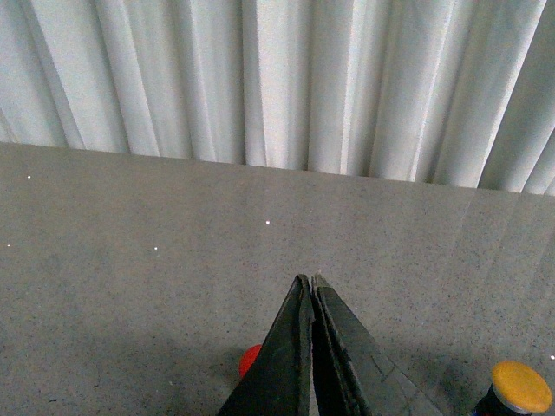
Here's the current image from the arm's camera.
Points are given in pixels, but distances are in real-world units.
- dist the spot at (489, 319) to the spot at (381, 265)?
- 138 mm
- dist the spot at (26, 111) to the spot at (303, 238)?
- 679 mm
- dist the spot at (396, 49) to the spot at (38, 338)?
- 636 mm
